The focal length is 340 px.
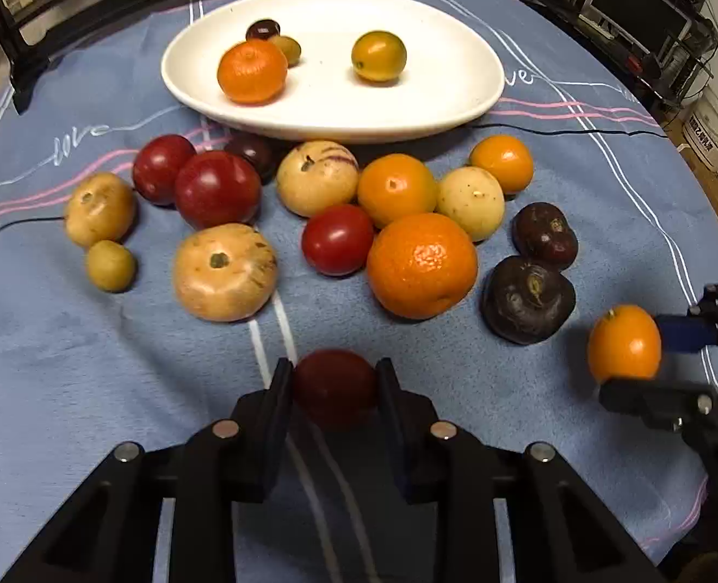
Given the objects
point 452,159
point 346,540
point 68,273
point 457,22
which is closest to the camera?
point 346,540

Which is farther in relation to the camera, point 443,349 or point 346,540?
point 443,349

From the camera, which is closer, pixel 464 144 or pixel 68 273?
pixel 68 273

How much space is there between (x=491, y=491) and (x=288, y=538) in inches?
3.50

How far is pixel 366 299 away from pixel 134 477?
11.8cm

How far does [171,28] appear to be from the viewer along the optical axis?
0.795 ft

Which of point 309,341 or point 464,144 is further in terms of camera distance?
point 464,144

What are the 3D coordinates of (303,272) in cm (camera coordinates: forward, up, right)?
(15.4, 0.9, -2.6)

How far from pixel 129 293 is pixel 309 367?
0.340 ft

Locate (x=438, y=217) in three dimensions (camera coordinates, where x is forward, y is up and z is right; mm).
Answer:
(130, 30, 32)

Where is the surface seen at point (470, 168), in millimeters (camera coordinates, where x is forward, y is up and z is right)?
(152, 60, 56)

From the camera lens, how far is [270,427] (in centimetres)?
8.1

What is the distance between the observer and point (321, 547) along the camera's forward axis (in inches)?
4.04

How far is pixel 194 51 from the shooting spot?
18.7 centimetres

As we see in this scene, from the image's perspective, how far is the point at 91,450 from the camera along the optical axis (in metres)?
0.105

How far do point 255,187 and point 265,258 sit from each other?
3.9 cm

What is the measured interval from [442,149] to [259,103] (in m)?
0.119

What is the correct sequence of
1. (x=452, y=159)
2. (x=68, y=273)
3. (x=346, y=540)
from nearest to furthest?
(x=346, y=540) < (x=68, y=273) < (x=452, y=159)

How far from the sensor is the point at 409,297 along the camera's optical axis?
4.90 inches

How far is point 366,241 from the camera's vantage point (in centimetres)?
14.1

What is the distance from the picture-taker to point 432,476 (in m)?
0.068

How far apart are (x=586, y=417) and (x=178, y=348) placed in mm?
203

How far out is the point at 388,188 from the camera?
5.55 inches
